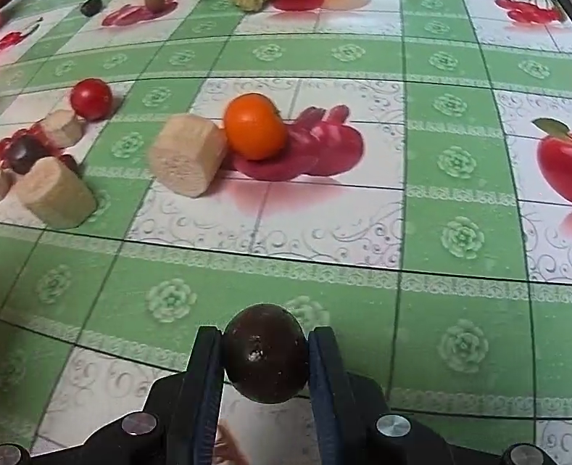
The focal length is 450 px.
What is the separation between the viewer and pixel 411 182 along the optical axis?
21.5 centimetres

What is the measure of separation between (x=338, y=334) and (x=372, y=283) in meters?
0.027

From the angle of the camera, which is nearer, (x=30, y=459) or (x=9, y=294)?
(x=30, y=459)

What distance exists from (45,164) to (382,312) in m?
0.186

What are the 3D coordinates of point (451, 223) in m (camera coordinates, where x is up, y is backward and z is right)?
(0.004, -0.197, 0.077)

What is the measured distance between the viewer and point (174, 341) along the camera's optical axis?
0.179m

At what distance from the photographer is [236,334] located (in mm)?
114

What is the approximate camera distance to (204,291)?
0.630 ft

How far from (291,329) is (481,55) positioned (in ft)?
0.858

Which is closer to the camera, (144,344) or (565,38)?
(144,344)

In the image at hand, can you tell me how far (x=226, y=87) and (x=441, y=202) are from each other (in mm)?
164

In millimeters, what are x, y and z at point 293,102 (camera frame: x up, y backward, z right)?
(80, -266, 5)

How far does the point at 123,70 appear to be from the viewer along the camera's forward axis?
0.325 metres

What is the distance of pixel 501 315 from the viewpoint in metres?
0.166

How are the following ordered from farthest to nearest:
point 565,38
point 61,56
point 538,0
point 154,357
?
point 61,56 → point 538,0 → point 565,38 → point 154,357

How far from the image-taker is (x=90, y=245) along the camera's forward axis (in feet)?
0.716

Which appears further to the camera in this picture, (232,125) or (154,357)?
(232,125)

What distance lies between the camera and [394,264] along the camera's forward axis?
0.189 metres

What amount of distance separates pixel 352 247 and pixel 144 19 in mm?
334

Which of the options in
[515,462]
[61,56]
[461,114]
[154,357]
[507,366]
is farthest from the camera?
[61,56]

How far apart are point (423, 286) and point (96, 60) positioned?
0.331m

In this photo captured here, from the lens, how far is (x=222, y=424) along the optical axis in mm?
154

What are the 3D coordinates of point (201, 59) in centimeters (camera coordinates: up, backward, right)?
(13.0, -31.5, -6.3)
